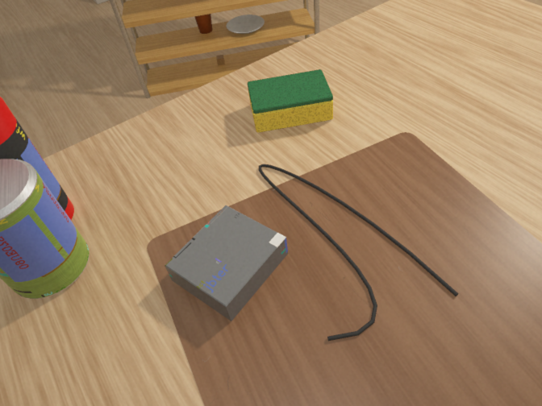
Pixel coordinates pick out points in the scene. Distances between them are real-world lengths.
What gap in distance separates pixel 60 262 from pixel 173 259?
0.10 meters

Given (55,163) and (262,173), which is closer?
(262,173)

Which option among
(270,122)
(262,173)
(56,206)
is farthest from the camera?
(270,122)

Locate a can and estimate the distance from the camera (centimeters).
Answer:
(14, 227), 33.5 centimeters

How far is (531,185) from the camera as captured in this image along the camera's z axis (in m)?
0.43

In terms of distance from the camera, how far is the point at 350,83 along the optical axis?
1.888 ft

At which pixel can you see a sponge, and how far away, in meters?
(290, 101), 0.505 meters

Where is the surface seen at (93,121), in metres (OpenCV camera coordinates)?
(-0.662, -0.305, 1.643)

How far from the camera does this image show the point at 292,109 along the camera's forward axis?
50.7 centimetres

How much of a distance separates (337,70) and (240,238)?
321mm

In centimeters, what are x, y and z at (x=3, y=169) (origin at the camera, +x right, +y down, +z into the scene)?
(-21.4, -2.7, 35.5)

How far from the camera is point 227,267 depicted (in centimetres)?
37.0

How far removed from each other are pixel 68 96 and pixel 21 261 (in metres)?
1.61

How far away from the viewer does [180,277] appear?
1.223 ft

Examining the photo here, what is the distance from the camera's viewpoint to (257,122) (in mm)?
513

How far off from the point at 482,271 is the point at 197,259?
245mm

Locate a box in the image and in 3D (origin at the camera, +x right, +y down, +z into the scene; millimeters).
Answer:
(227, 261), at (-37, 50, 374)

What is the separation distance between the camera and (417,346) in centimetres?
33.6

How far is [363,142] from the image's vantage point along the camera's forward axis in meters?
0.50
